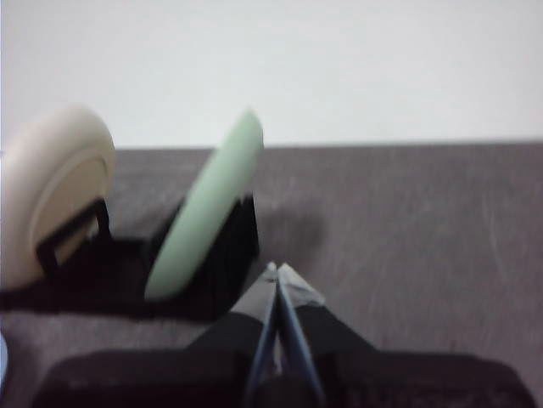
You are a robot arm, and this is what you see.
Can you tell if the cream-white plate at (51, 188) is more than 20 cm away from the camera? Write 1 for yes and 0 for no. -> 1
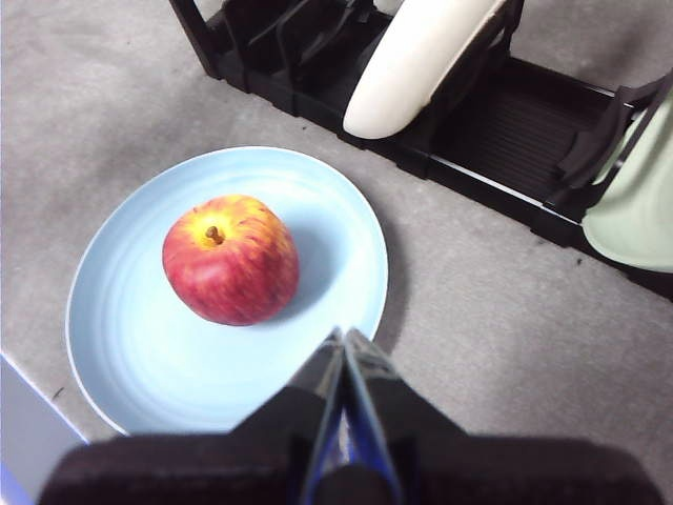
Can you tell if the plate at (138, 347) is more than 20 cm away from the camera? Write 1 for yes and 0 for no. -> 1
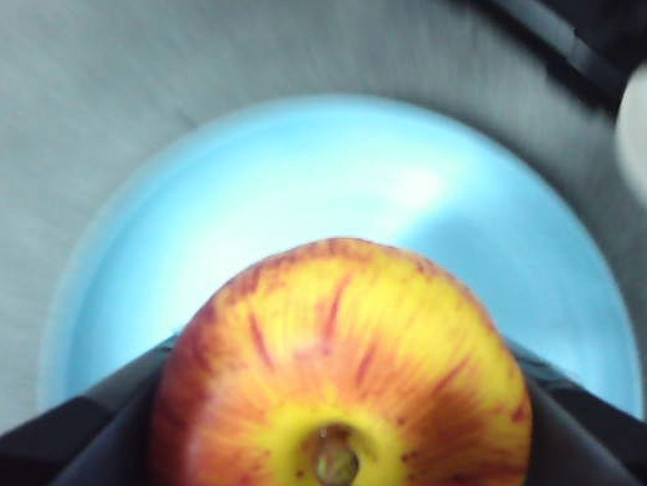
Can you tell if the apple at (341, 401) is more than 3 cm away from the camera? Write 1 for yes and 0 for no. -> 1
